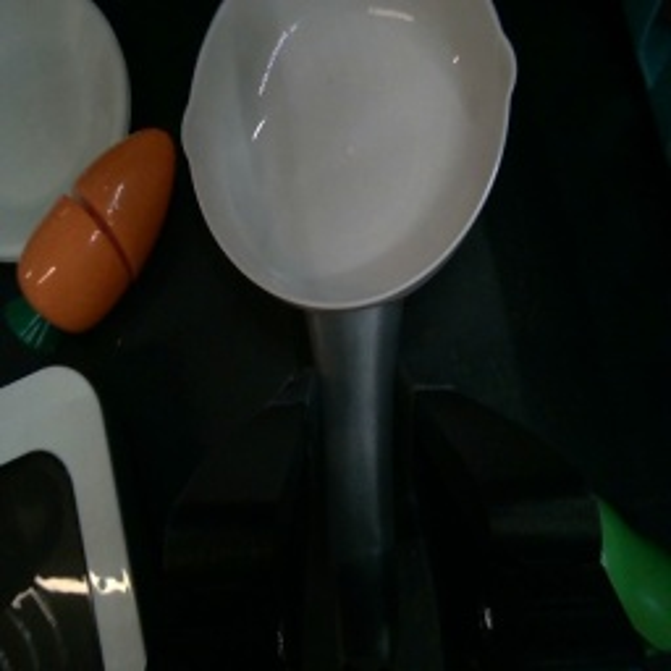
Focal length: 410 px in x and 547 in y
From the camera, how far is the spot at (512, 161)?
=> I'd estimate 7.0in.
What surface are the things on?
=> They are on a dark, nearly black surface.
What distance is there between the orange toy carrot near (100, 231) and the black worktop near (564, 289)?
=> Roughly 7.3in.
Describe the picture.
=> A dim view of a pan with a pale inside and a dark handle between two black gripper fingers, with an orange toy carrot, a pale round item, a white-framed item and something green around it.
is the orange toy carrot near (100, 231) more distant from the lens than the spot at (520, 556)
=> yes
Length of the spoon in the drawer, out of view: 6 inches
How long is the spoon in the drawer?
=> The spoon in the drawer is 6 inches long.
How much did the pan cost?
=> I can't tell the pan's price from a photo.
